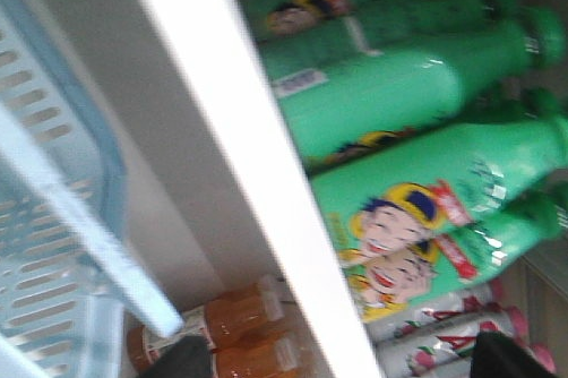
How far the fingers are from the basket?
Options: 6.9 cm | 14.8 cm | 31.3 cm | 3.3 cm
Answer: 31.3 cm
